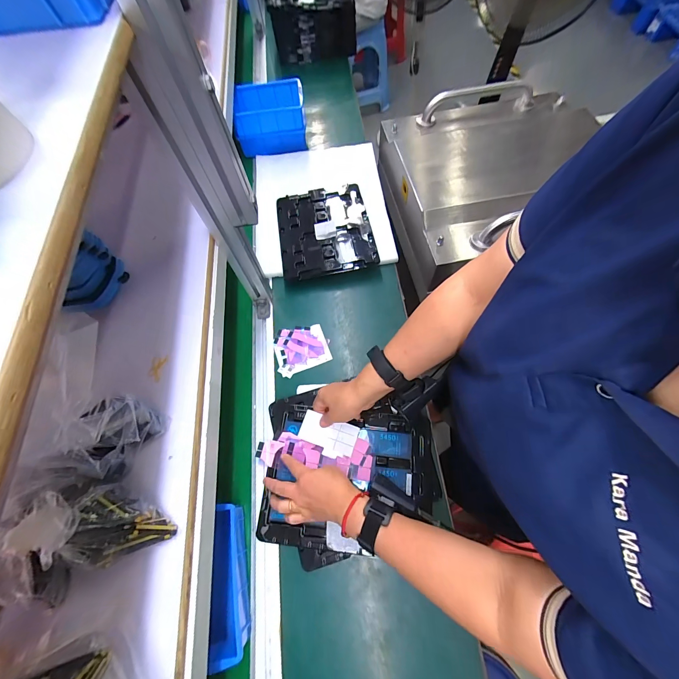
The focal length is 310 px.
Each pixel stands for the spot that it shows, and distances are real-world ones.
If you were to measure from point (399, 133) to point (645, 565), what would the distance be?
91.8cm

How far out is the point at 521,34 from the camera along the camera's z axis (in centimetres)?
110.4

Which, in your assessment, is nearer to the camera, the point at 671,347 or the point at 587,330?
the point at 671,347

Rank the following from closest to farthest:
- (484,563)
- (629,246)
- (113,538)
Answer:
(629,246), (113,538), (484,563)

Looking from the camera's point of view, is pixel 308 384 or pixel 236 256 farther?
pixel 308 384

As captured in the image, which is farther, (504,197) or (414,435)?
(504,197)

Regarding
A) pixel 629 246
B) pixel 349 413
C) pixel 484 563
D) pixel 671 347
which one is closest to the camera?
pixel 671 347

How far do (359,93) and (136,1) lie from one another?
227.2cm

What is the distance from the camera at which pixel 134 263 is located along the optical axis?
514 millimetres

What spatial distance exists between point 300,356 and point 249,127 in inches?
25.97

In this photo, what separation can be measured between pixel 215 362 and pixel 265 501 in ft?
0.807

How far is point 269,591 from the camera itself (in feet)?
1.687

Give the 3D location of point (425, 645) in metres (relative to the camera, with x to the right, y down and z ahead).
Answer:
(0.126, 0.450, 0.458)

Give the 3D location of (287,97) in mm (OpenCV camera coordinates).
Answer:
(-146, -685, 882)

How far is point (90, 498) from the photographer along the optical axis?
30.8cm

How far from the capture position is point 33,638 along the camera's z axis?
0.990 feet

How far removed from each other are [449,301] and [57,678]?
52.9 cm

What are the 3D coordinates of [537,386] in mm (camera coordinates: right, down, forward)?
(161, 38, 253)

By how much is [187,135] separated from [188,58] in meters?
0.074

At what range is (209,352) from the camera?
44.5 cm

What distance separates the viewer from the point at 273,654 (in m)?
0.481

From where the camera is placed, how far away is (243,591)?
0.485 meters

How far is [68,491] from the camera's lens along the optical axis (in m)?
0.306
